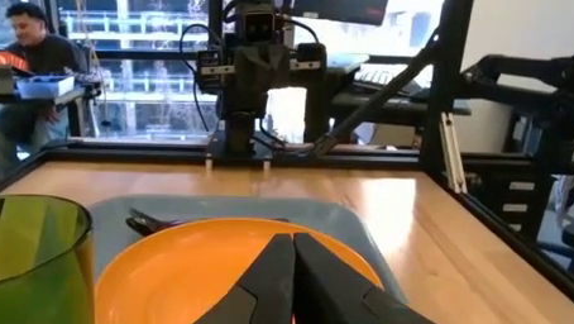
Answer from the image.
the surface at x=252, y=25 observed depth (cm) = 61.7
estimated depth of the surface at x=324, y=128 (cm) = 118.0
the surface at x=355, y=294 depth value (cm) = 7.1
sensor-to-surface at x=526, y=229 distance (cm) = 88.2
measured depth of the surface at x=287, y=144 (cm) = 85.0
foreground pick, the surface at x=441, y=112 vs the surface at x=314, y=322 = surface at x=314, y=322
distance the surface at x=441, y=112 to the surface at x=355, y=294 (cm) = 78.4
